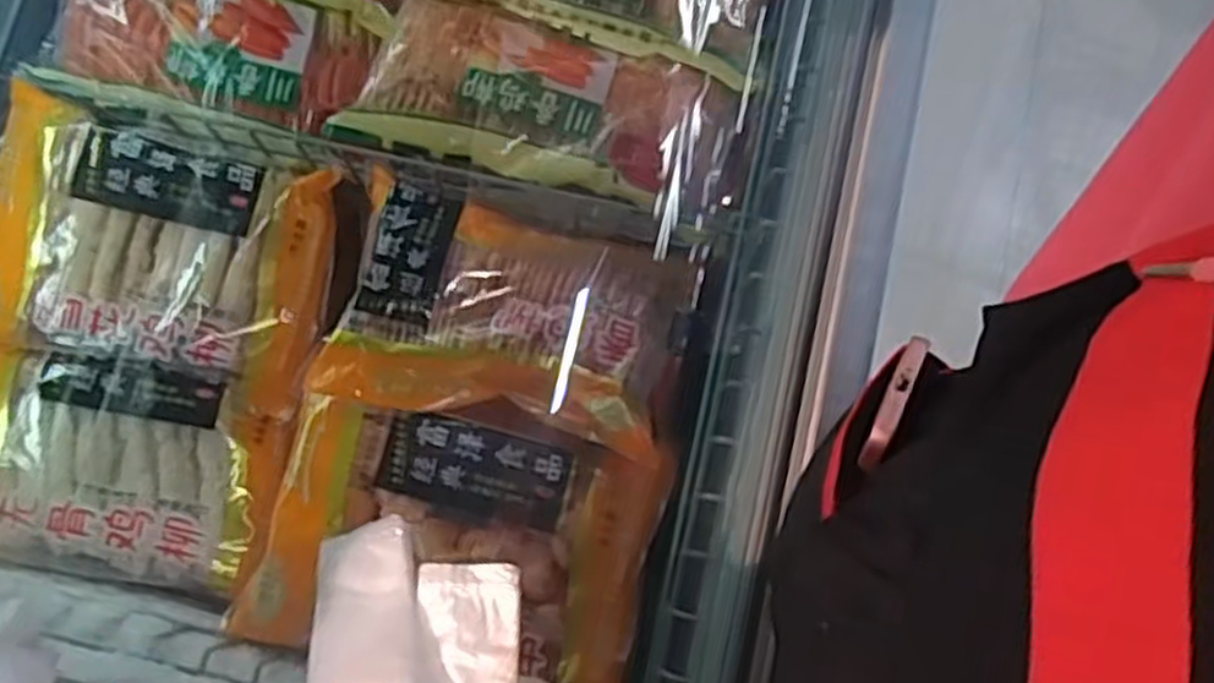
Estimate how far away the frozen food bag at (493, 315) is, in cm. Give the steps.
Edge pixels: (359, 256), (678, 362)
True size ≈ 28.6 cm
Size in pixels = √((678 − 359)² + (362 − 256)²) = 336 px
Focal length ≈ 960 px
Distance from the camera = focal length × true size / size in pixels = 960 × 28.6 / 336 = 81.7 cm
